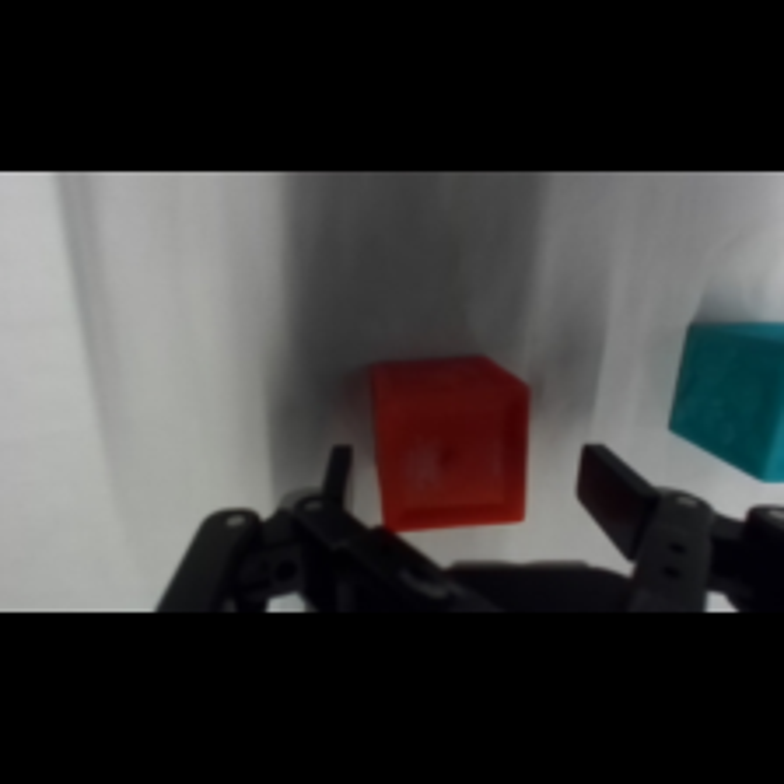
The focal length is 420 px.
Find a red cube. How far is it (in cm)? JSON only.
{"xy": [449, 442], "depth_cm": 15.6}
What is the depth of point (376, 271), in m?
0.184
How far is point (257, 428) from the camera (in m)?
0.200
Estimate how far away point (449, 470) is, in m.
0.160
